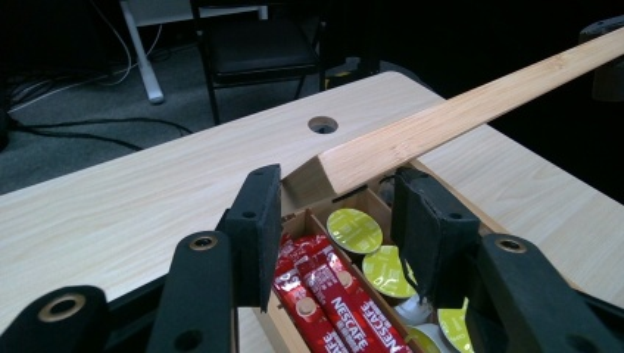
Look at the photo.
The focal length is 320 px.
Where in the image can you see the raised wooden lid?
(x=458, y=121)
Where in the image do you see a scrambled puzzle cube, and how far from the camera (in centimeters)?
not in the image
